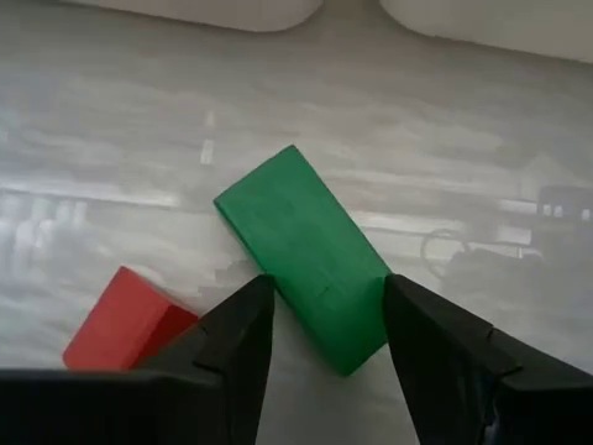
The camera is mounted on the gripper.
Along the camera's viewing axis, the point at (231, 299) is 3 inches out.
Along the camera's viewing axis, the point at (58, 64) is 5 inches out.
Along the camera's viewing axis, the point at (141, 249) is 5 inches out.
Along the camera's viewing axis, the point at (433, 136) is 5 inches out.
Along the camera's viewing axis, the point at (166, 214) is 5 inches out.
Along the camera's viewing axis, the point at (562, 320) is 5 inches out.
